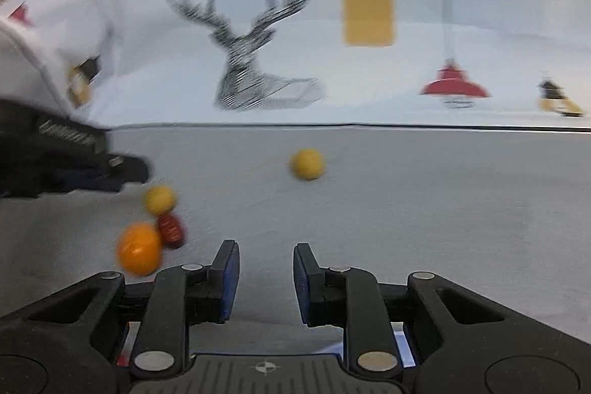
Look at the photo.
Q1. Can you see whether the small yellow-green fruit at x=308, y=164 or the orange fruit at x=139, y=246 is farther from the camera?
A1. small yellow-green fruit

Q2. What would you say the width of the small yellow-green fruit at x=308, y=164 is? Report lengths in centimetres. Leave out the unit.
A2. 2.8

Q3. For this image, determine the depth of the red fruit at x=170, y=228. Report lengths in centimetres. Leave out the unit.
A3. 29.1

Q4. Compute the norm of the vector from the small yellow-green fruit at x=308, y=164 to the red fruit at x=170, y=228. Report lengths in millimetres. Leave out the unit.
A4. 127

